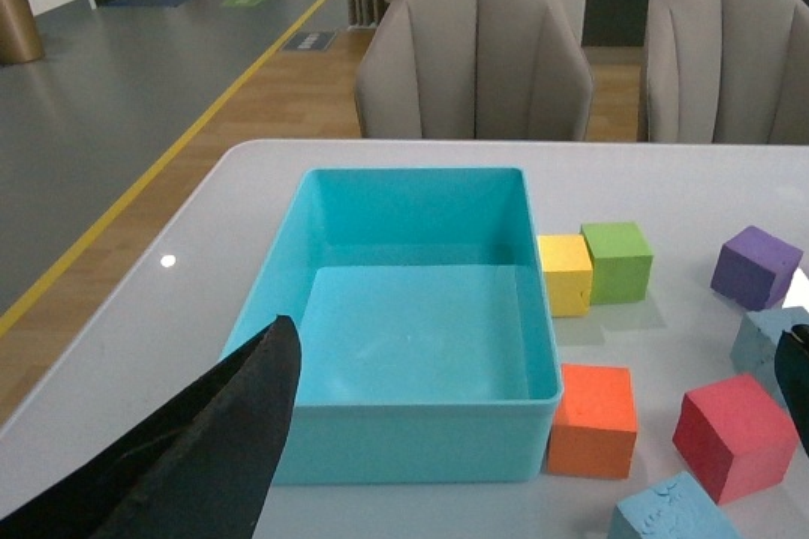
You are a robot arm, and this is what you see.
How far across, left or right, is the blue block seen at (668, 526) from the jaws? Give it in centimetres. -> right 10.7
In the direction the gripper is pointing, how far off is the blue block seen at (668, 526)? Give it in centimetres. Digits only. -> 14.2
In the gripper's frame, what's the up/down move from the current aim to the blue block seen at (668, 526)? Give it in centimetres. -> down 27.6
